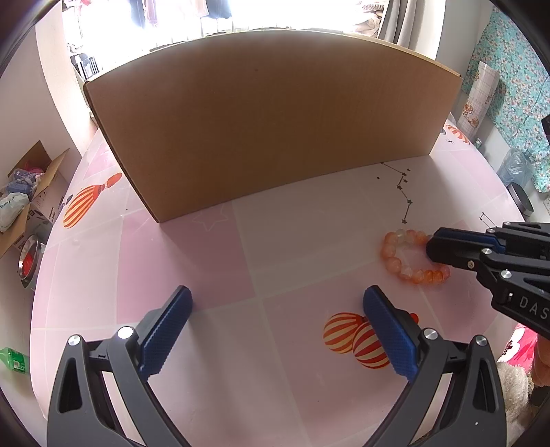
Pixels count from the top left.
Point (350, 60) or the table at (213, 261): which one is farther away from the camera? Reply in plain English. The farther one is the table at (213, 261).
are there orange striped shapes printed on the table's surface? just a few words yes, there are
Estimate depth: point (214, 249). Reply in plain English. I'd estimate 127 millimetres.
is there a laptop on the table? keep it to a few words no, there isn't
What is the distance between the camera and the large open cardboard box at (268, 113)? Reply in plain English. Roughly 100 millimetres.
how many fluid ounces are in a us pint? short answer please 16 fluid ounces
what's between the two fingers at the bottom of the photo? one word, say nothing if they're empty nothing
